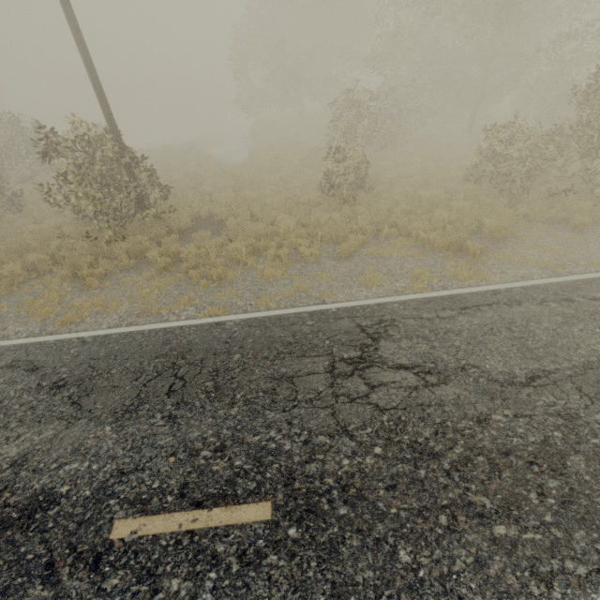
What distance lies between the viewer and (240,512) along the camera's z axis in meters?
3.35

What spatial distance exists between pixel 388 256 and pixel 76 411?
7339mm

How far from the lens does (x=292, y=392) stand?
4578mm

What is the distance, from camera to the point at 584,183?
396 inches

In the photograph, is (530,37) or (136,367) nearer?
(136,367)

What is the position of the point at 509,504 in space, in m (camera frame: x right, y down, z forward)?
(2.24, 2.19, 3.21)

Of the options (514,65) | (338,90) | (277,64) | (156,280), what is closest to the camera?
(156,280)

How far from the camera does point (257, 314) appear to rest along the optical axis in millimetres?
6312

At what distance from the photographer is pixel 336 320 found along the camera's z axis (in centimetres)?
593

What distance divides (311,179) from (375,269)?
7705mm

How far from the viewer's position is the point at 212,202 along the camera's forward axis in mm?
13484

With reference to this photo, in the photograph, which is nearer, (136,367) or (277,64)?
(136,367)

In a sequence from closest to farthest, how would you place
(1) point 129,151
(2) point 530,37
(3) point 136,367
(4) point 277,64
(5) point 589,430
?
(5) point 589,430
(3) point 136,367
(1) point 129,151
(2) point 530,37
(4) point 277,64

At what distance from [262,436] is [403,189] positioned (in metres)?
10.3

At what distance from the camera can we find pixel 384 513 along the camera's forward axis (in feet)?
10.6

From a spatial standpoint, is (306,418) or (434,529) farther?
(306,418)

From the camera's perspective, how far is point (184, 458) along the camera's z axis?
3.89 m

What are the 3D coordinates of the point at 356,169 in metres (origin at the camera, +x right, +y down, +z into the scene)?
(2.10, -4.83, 11.09)

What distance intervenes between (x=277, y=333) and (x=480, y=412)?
135 inches

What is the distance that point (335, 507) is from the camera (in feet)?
10.9

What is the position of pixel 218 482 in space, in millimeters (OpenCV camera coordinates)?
(-979, 2202, 3623)

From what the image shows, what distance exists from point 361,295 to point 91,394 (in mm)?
5369

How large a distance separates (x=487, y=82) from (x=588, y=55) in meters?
4.75
